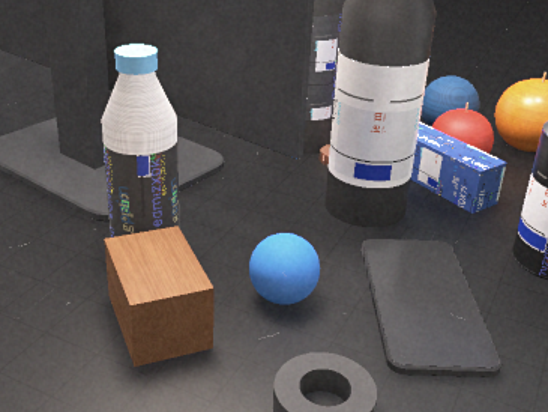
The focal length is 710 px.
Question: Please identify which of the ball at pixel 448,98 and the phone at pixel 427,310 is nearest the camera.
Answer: phone

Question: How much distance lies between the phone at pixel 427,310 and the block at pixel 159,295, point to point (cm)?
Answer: 20.0

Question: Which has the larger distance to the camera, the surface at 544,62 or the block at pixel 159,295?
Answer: surface at 544,62

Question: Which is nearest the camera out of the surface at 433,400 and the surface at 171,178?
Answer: surface at 433,400

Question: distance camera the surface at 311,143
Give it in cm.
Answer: 76.1

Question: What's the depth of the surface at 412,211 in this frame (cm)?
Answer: 66.9

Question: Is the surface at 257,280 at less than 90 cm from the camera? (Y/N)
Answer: Y

